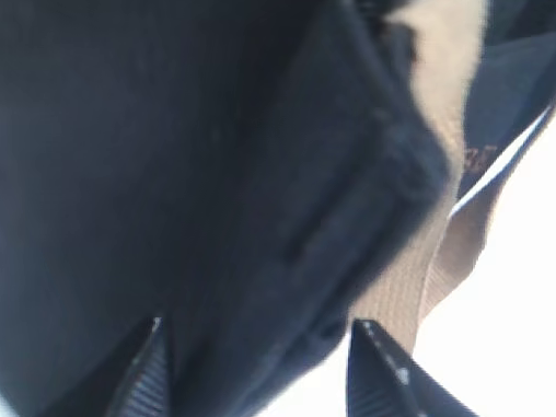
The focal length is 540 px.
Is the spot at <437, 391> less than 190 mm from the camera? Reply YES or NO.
YES

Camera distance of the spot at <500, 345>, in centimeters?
The camera sees the spot at <500, 345> at a depth of 31.9 cm.

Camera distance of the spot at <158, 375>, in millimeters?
Looking through the camera, the spot at <158, 375> is about 100 mm away.

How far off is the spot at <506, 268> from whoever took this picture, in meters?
The spot at <506, 268> sits 0.343 m from the camera.

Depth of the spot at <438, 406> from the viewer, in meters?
From the lens, the spot at <438, 406> is about 0.083 m away.

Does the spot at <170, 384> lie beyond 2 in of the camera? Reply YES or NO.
YES

